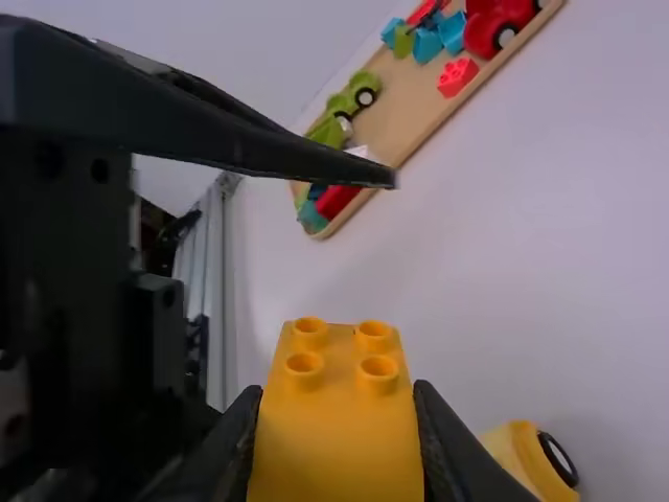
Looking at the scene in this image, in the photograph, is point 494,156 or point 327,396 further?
point 494,156

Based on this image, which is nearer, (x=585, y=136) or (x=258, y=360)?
(x=585, y=136)

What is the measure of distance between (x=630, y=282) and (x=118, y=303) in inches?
10.18

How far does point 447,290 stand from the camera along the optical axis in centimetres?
32.3

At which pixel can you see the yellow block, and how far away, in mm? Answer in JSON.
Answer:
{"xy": [337, 455], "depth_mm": 73}

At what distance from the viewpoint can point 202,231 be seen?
728 millimetres

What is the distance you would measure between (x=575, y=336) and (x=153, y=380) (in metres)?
0.227

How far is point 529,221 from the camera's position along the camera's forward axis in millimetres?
300

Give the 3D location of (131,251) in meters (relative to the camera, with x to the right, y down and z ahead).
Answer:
(-0.065, -0.001, 0.130)

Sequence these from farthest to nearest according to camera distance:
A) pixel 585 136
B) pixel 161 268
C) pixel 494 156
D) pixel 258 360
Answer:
pixel 161 268 > pixel 258 360 > pixel 494 156 > pixel 585 136

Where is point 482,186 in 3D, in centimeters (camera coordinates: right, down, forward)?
(12.6, -5.9, 35.1)

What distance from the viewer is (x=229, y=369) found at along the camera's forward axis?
47.7 centimetres

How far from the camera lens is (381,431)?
75mm

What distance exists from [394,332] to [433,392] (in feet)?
0.070

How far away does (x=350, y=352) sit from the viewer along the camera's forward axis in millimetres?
96

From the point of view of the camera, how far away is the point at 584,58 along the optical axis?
13.38 inches

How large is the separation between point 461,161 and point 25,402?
36.7 cm

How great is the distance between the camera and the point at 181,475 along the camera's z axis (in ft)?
0.189
